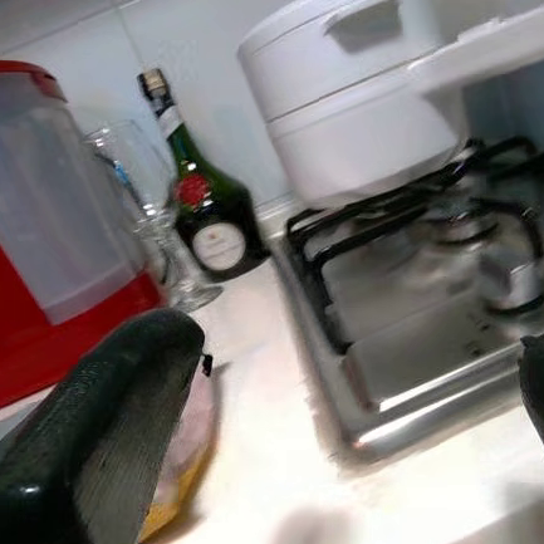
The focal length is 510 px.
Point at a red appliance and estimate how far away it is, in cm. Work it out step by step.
Location: (33, 260)
Edge pixels: (40, 68), (40, 388)
Size in the image = 388 − 68 = 320 px
Physical size ≈ 30.4 cm
Depth = focal length × physical size ÷ size in the image = 510 × 30.4 ÷ 320 = 48.5 cm
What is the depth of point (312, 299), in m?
0.374
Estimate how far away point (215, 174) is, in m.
0.566
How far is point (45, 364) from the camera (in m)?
0.476
